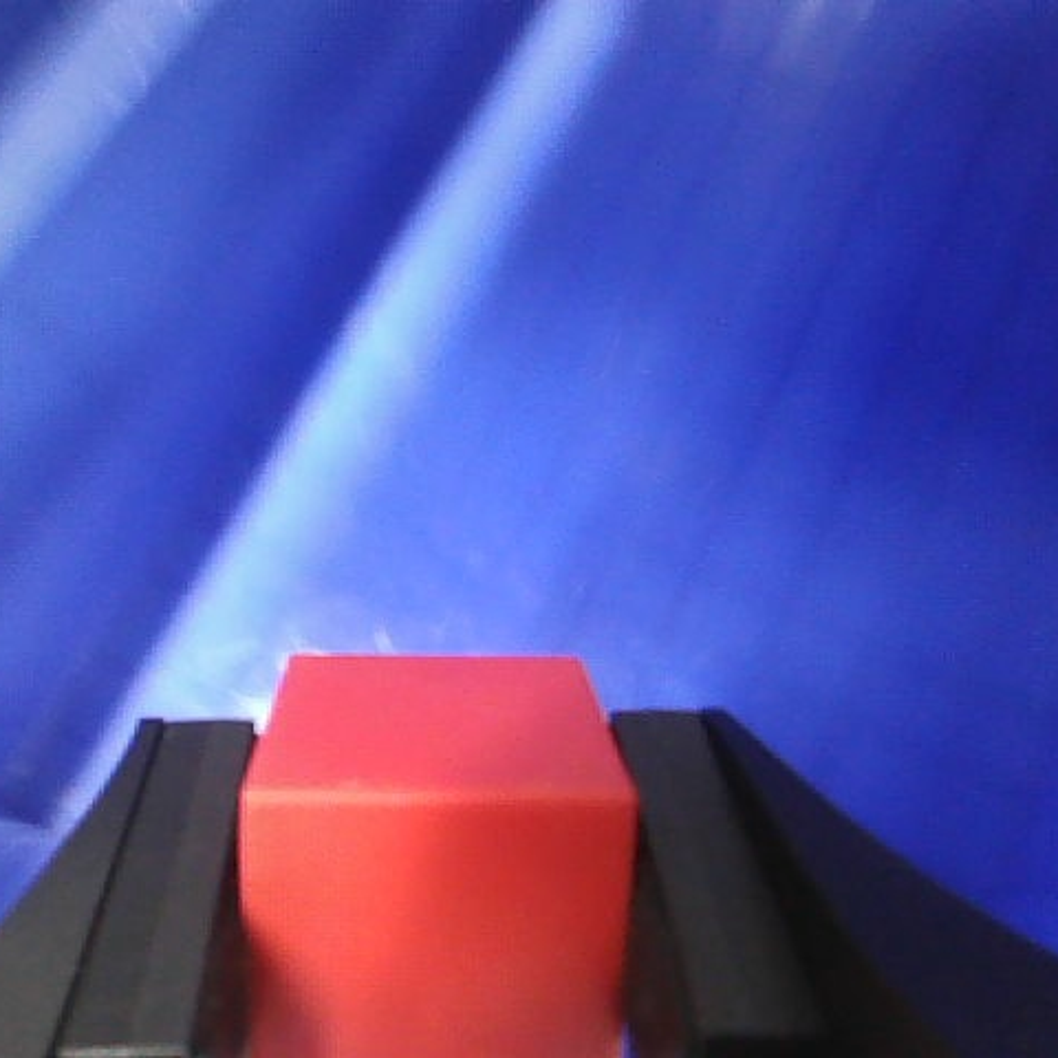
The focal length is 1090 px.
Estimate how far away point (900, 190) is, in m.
0.414
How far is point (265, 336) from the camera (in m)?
0.405
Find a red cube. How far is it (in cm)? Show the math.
Pixel: (439, 805)
Edge pixels: (241, 857), (633, 857)
Span in the image = 633 − 241 = 392 px
Real span ≈ 3.4 cm
Distance from the camera = focal length × real span / span in the image = 1090 × 3.4 / 392 = 9.5 cm
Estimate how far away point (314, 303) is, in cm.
41.5
